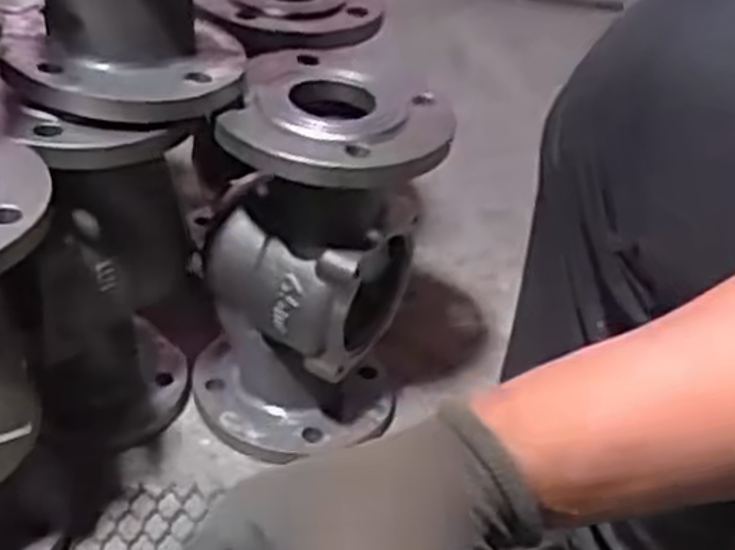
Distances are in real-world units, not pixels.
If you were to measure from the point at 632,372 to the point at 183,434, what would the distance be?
1.862ft

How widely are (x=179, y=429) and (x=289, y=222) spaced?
0.216m

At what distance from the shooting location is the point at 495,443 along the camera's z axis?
32.7cm

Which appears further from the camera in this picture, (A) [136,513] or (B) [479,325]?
(B) [479,325]

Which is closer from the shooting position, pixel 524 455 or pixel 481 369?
pixel 524 455

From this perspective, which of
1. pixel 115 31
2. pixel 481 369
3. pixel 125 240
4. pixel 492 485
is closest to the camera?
pixel 492 485

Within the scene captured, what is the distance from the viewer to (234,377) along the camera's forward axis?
0.875m

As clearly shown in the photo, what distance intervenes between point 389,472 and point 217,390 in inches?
21.66

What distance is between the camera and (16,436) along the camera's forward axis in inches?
23.10

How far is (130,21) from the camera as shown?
658 millimetres

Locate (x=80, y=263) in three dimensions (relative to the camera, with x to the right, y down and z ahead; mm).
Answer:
(-216, -9, 712)

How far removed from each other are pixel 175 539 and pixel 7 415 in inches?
8.21

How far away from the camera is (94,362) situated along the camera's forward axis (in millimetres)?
769

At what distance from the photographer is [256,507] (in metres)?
0.342

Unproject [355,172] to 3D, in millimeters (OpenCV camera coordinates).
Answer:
(-9, -67, 648)

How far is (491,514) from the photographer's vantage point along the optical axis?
0.324 m

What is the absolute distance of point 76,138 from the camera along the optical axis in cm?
62.4

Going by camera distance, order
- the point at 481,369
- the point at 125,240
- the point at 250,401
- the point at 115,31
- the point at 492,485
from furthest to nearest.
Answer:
the point at 481,369
the point at 250,401
the point at 125,240
the point at 115,31
the point at 492,485

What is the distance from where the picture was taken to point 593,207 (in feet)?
1.376

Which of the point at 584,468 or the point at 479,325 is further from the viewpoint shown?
the point at 479,325

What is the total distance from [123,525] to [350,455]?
45.2 cm

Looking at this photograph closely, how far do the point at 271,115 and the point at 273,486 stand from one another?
1.287ft

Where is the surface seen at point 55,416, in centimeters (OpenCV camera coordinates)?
(-26.2, 11.9, 78.4)
